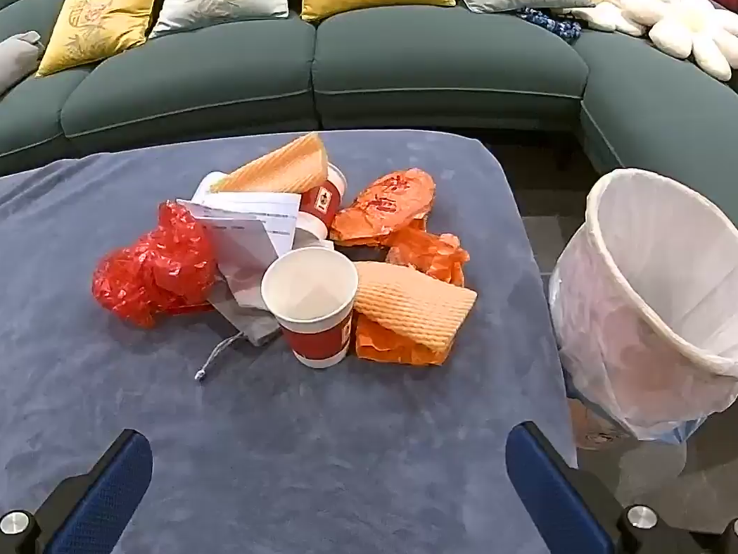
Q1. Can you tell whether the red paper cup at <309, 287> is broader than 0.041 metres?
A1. yes

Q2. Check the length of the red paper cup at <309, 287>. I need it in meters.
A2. 0.089

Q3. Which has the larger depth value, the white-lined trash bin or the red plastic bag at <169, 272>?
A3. white-lined trash bin

